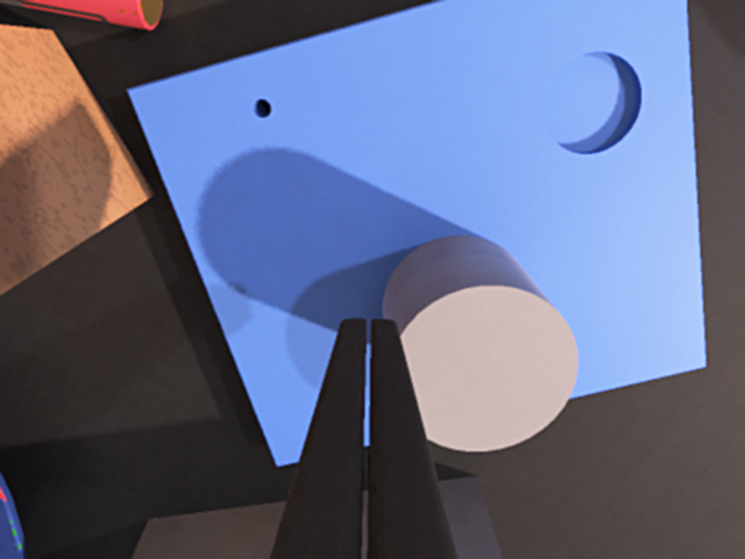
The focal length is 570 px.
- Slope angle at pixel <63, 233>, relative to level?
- 90 degrees
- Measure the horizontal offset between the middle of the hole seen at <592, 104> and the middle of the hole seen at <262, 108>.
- 7.9cm
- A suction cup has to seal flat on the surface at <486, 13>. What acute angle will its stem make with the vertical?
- 0 degrees
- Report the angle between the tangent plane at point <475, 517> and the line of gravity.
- 0 degrees
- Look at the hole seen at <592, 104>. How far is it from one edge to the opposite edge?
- 2.4cm
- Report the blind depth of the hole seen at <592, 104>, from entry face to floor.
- 0.4cm
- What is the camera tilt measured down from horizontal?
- 69 degrees
